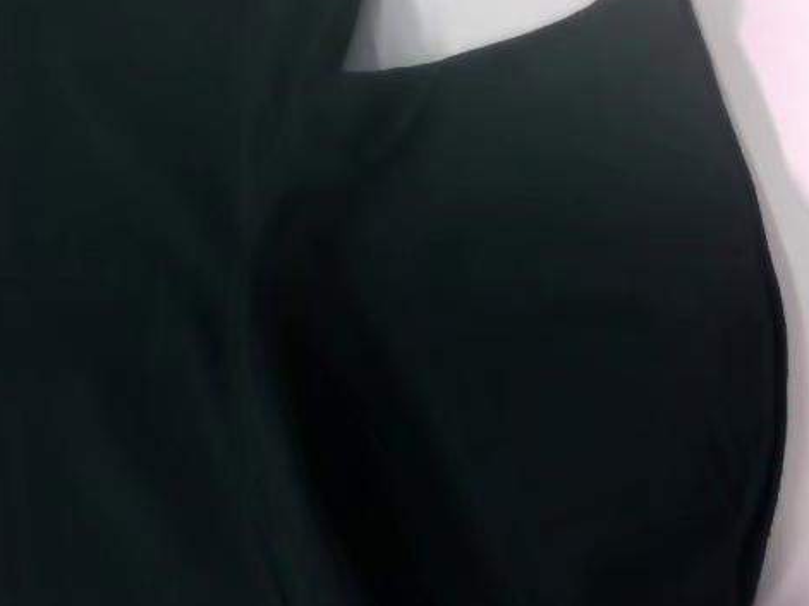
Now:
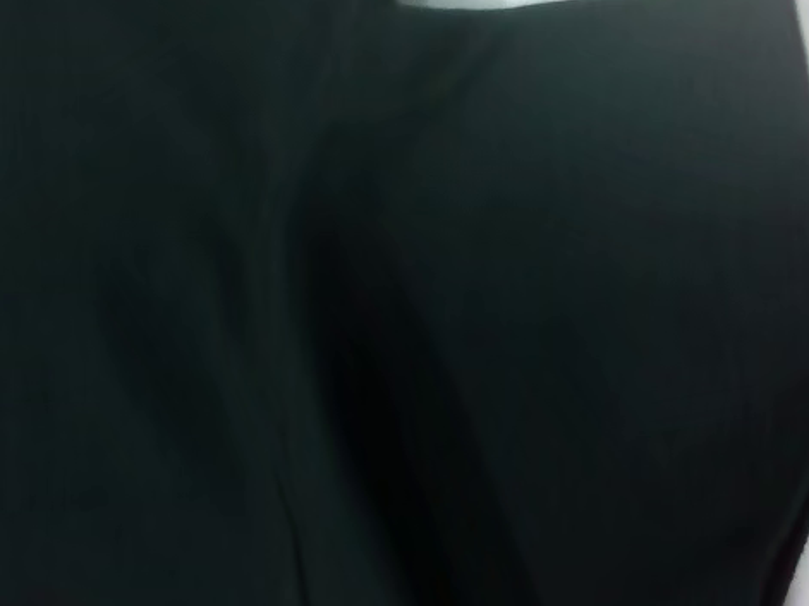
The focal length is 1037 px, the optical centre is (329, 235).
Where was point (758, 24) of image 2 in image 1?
[666, 37]
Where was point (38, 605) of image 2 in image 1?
out of view
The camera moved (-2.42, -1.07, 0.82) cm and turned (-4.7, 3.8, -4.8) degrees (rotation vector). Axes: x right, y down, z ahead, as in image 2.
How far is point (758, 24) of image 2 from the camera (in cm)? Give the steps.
Match in image 1: (666, 37)
Lens distortion: small
Corrected for the turn = (666, 37) rotated by (4.7, -3.8, 4.8) degrees = (616, -22)
Shift in x = 616 - 758 = -142 px
Pixels from centre = 616 - 329 = 287 px
Depth = (focal length × move right - pixels from centre × move ahead) / shift = (1037 × (-2.42) - 287 × 0.82) / (-142) = (-2509.54 - 235.34) / (-142) = -2744.88 / (-142) = 19.3 cm
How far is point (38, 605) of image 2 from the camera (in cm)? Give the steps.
Match in image 1: out of view, so can't triangulate
Depth by eye ≈ 26.4 cm
